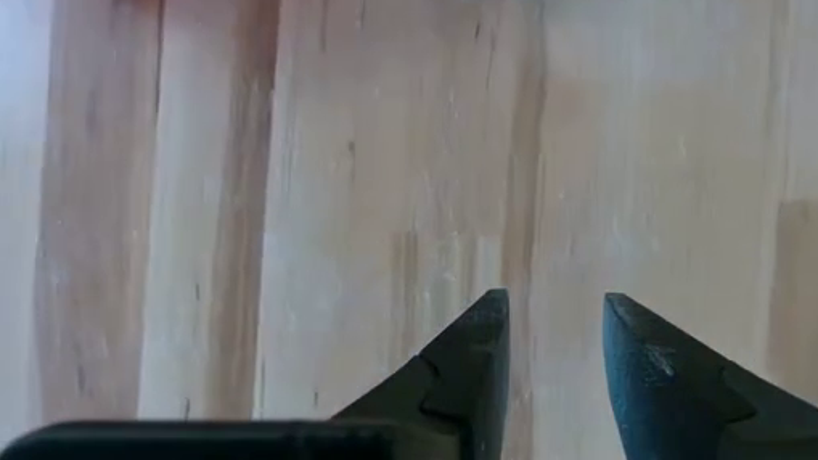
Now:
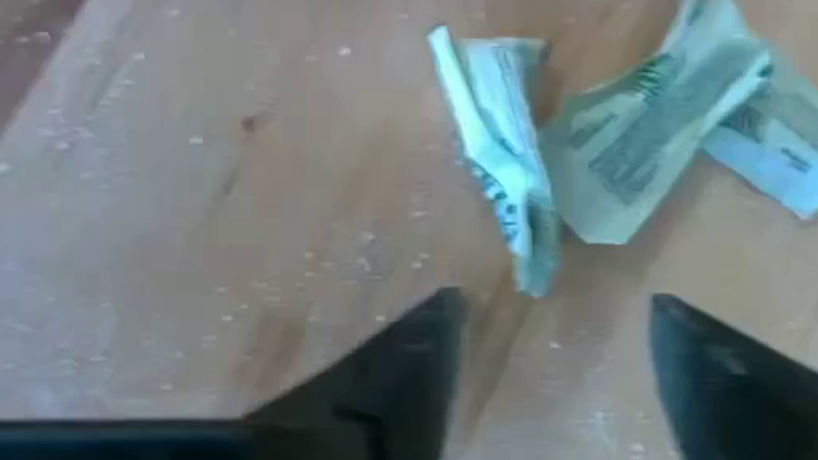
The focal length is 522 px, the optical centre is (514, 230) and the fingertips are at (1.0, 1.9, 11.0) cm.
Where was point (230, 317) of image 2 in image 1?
[377, 241]
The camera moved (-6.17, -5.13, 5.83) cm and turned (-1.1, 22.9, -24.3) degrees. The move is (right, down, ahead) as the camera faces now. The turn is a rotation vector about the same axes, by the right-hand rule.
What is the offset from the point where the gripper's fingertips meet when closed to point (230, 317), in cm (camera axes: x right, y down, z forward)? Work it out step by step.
In image 1: (377, 241)
Lens distortion: small
Corrected for the turn = (377, 241) rotated by (1.1, -22.9, 24.3) degrees = (132, 112)
Disparity in y = 112 - 317 = -205 px
Pixels from centre = 112 - 230 = -118 px
Depth = (focal length * move down - pixels from centre * move ahead) / disparity = (522 * (-5.13) - (-118) * 5.83) / (-205) = (-2677.86 - (-687.94)) / (-205) = -1989.92 / (-205) = 9.7 cm
Right of the camera = (x - centre x) * depth / focal length = (230 - 514) * 9.7 / 522 = -5.3 cm
Down from the camera = (y - centre y) * depth / focal length = (317 - 230) * 9.7 / 522 = 1.6 cm
From the fingertips = (right, down, depth) - fingertips = (-5.3, 1.6, 9.7) - (1.0, 1.9, 11.0) = (-6.3, -0.3, -1.3) cm
Would closing now pinch that exact spot? no
